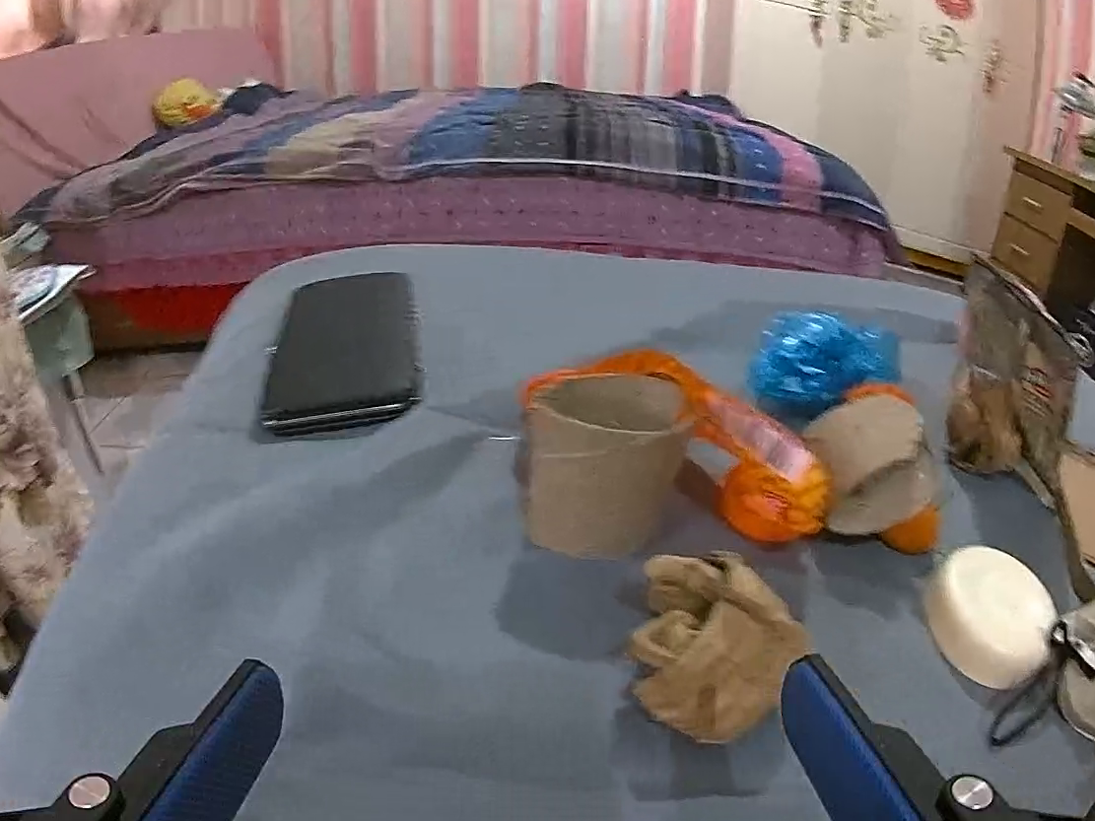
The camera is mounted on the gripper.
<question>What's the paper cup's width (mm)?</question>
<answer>About 56 millimeters, judging by the image.</answer>
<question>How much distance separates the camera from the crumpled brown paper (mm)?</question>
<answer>Maybe 156 millimeters.</answer>
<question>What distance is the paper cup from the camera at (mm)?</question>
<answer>The paper cup sits about 199 millimeters away.</answer>
